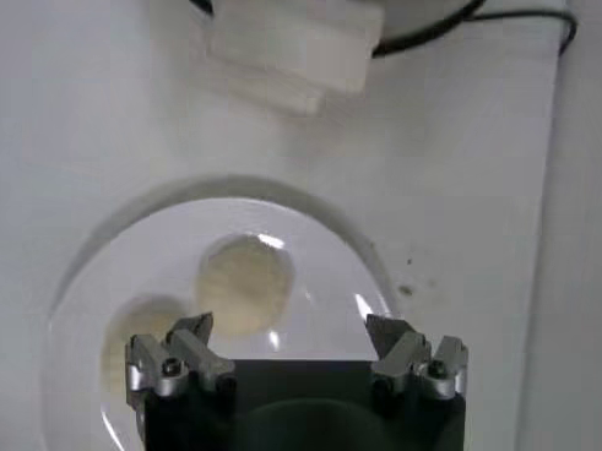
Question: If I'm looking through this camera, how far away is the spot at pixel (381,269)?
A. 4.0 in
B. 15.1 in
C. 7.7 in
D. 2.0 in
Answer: B

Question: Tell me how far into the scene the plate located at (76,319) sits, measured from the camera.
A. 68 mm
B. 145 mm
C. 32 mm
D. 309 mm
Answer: D

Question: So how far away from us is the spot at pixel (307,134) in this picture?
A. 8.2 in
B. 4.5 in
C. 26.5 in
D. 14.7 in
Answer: D

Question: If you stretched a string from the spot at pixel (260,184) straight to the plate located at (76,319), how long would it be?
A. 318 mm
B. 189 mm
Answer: B

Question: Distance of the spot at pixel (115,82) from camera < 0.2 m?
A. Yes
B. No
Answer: B

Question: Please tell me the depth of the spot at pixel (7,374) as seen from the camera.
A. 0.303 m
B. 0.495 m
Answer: A

